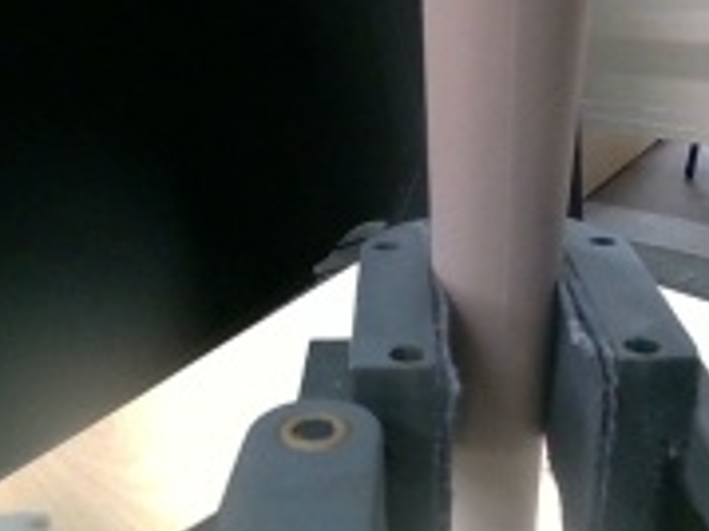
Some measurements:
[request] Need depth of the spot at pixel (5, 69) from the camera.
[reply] 1.344 m
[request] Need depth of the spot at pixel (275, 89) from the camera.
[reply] 1.681 m
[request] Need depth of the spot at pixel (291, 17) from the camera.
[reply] 1.668 m
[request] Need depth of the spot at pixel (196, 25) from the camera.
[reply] 1.539 m
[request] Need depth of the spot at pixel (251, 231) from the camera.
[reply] 1.719 m
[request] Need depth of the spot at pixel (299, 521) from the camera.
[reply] 0.062 m
